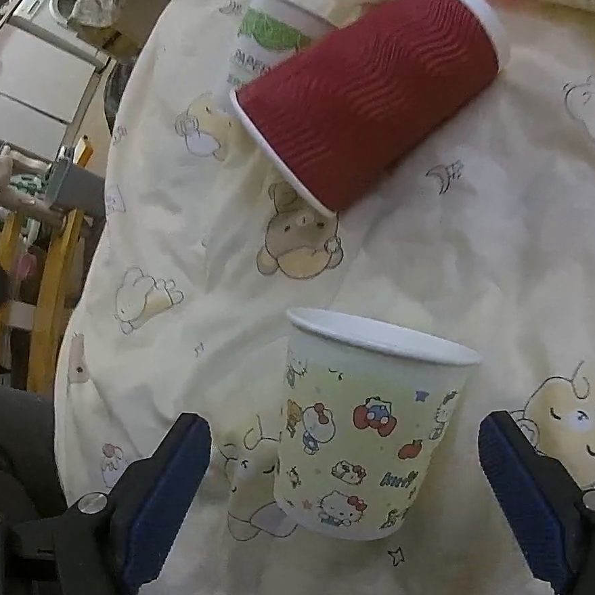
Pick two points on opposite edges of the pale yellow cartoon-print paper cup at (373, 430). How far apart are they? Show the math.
Physical size ~ 5.3 cm
Opposite edges: (283, 418), (441, 440)
Size in pixels = sqrt((441 - 283)**2 + (440 - 418)**2) = 160 px
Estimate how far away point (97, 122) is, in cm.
175.9
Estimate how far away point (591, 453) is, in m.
0.129
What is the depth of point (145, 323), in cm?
26.5
